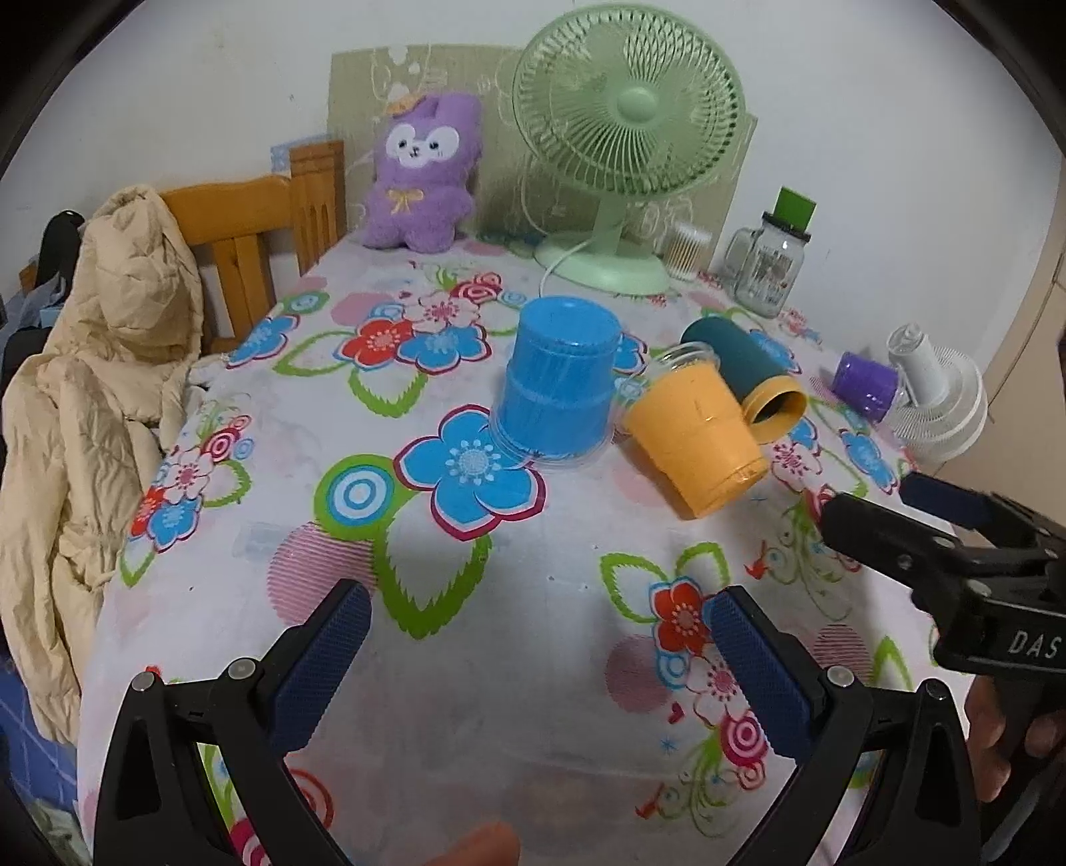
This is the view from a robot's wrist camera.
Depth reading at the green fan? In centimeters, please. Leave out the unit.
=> 25.2
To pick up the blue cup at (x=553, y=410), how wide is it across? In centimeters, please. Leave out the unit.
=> 5.8
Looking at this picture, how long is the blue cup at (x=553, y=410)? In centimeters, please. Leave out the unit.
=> 9.1
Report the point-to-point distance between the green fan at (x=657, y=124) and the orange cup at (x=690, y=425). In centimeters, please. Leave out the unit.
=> 28.1
